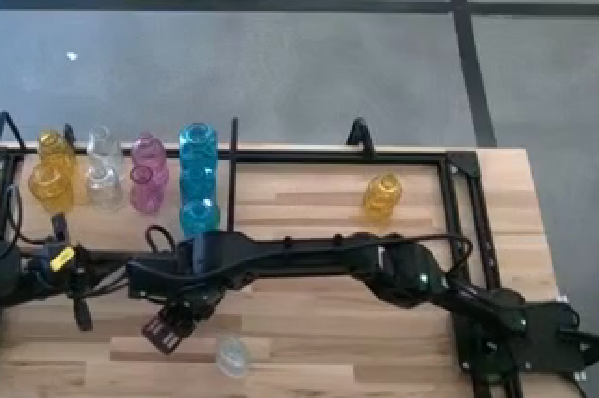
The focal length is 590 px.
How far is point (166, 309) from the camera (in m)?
0.921
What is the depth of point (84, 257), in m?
0.893
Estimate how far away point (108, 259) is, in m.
0.915
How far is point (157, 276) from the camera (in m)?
0.787
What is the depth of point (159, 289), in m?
0.793
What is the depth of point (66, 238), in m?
0.921
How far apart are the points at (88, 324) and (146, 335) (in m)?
0.085
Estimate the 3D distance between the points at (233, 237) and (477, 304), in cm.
38.0
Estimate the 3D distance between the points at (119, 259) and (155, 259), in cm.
15.2
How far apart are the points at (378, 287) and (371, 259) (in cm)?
4.8
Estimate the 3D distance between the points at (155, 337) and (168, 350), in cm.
2.7
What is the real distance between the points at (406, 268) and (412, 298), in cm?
3.8
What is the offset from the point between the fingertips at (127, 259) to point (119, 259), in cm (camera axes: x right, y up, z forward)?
-1.0, 0.0, -0.9
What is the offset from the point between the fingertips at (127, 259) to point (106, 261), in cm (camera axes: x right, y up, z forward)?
-3.0, -0.3, -1.2
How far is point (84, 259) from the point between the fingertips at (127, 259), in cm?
6.9
